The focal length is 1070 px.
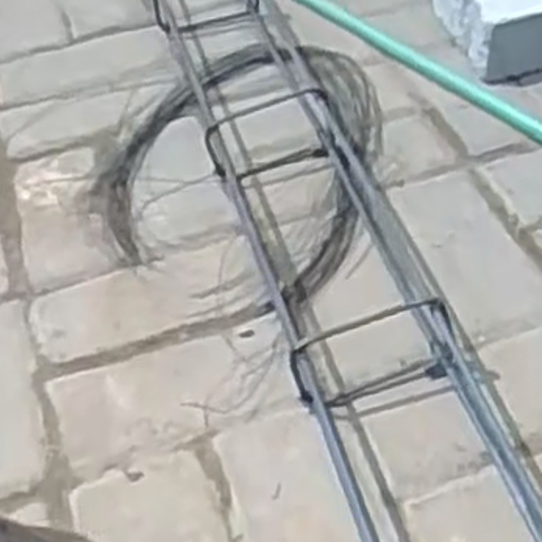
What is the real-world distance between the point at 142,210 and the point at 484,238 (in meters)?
0.323

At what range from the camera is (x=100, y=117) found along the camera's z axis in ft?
3.809

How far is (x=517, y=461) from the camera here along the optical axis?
0.763m

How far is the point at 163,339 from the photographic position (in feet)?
2.979

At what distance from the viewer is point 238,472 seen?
2.647 feet

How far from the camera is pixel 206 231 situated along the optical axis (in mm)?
993

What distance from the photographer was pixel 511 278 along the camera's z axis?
89.2 centimetres

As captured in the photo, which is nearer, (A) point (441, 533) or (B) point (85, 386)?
(A) point (441, 533)

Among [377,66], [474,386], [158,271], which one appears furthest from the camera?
[377,66]

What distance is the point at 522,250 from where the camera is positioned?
0.918 metres

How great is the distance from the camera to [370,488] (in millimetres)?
777

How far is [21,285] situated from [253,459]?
0.303 metres

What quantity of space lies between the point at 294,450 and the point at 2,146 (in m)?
0.539

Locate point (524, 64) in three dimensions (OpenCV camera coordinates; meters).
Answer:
(0.266, -0.217, 1.098)

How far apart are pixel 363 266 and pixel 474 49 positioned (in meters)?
0.315

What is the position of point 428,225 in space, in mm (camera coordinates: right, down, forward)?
(143, -41, 963)

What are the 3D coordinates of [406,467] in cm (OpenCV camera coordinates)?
(9.9, 14.2, 78.1)

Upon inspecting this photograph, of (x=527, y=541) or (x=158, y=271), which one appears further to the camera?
(x=158, y=271)

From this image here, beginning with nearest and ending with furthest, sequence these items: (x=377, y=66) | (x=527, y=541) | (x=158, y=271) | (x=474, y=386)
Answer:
(x=527, y=541) → (x=474, y=386) → (x=158, y=271) → (x=377, y=66)

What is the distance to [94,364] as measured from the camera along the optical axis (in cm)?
89.9

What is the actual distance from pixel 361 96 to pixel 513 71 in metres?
0.163

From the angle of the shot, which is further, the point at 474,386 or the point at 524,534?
the point at 474,386

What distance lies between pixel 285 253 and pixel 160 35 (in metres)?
0.430
